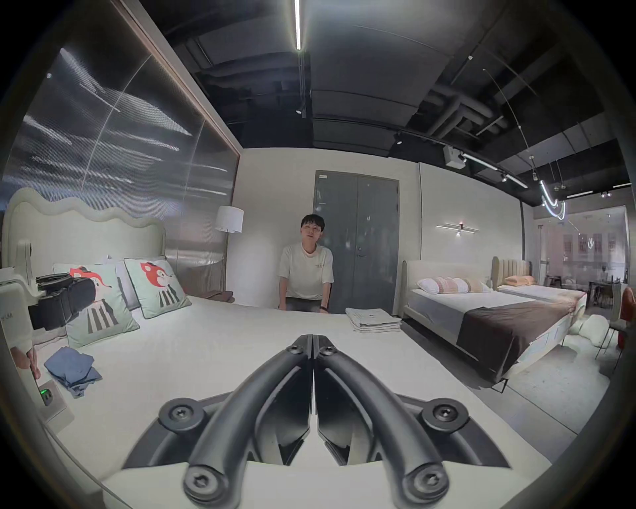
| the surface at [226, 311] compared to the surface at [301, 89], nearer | The surface at [226, 311] |
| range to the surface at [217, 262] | 2.556m |
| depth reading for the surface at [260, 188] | 2.856m |
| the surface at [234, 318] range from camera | 1.031m |
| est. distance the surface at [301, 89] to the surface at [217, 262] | 2.550m |
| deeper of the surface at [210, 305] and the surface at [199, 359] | The surface at [210, 305] |
